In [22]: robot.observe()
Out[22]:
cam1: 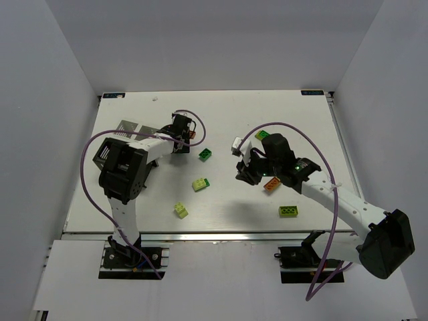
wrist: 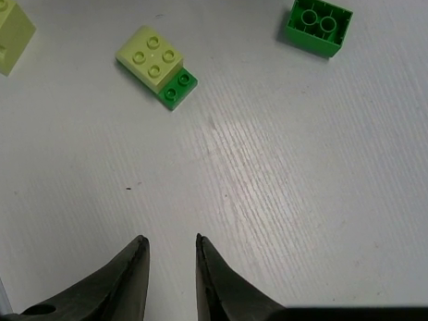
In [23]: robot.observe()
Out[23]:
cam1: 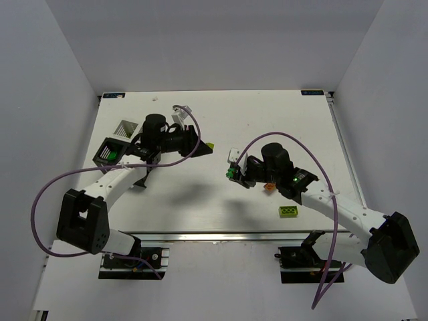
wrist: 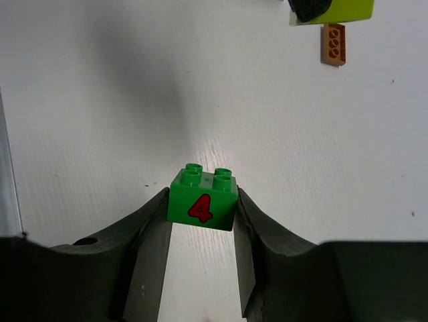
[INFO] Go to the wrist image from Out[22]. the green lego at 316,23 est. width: 4.7 cm
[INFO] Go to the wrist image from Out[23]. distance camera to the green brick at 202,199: 12.2 cm
